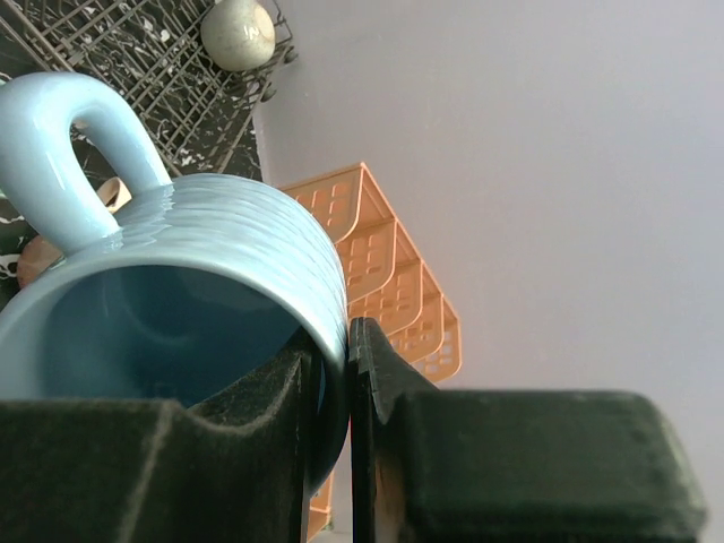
1. Estimate the true distance between the surface at (227, 440) and the surface at (608, 123). Use a full sentence.
The distance from the surface at (227, 440) to the surface at (608, 123) is 68.4 centimetres.
2. camera-to-surface at (608, 123) minus camera-to-surface at (58, 379)? Use a full sentence.
The surface at (608, 123) sits deeper in the scene than the surface at (58, 379), by 46.5 centimetres.
3. Is the surface at (316, 83) nearer the camera than the surface at (671, 86), or is it the reverse? Use a full sentence.
Comparing the surface at (316, 83) and the surface at (671, 86), the smaller distance from the camera belongs to the surface at (671, 86).
4. Which is further into the scene, the surface at (630, 303) or the surface at (227, 440)? Use a full sentence.
Of the surface at (630, 303) and the surface at (227, 440), the more distant from the viewpoint is the surface at (630, 303).
5. i need the depth for the surface at (615, 131)
Use a full sentence.
The distance from the camera to the surface at (615, 131) is 59.0 centimetres.
6. Between the surface at (630, 303) and the surface at (615, 131), how far is it? Use a full sentence.
The distance of the surface at (615, 131) from the surface at (630, 303) is about 23.1 centimetres.
7. Measure how far the surface at (58, 379) and the surface at (316, 83) are from each other. Use a full sentence.
The distance from the surface at (58, 379) to the surface at (316, 83) is 69.8 centimetres.
